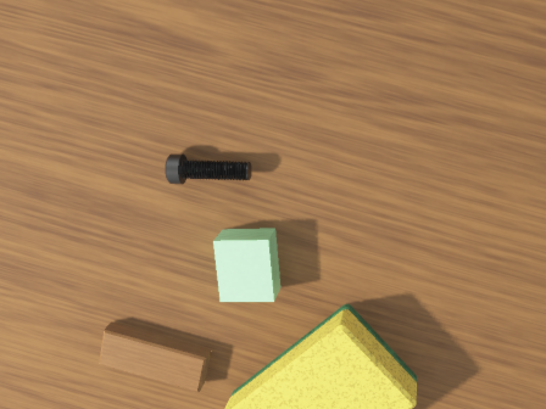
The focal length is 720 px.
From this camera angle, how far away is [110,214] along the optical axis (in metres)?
0.397

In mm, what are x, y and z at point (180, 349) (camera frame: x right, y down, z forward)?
(-50, 80, 401)

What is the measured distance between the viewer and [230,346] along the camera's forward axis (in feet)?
1.333

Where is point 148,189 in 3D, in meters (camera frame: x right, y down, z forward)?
(-0.066, -0.008, 0.388)

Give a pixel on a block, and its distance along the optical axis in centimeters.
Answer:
[248,264], 36.9 centimeters

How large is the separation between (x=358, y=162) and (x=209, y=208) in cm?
8.4

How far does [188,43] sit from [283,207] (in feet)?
0.313

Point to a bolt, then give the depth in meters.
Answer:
[204, 169], 0.366 meters

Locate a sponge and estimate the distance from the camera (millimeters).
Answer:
[321, 398], 372 millimeters

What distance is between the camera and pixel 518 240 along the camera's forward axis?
35.5 cm

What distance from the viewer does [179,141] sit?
37.6cm

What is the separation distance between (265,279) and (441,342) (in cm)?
10.2

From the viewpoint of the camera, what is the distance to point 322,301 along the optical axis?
38.7 centimetres

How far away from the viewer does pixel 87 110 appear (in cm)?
38.2

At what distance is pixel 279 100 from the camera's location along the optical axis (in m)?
0.359

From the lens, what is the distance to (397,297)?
0.378 meters
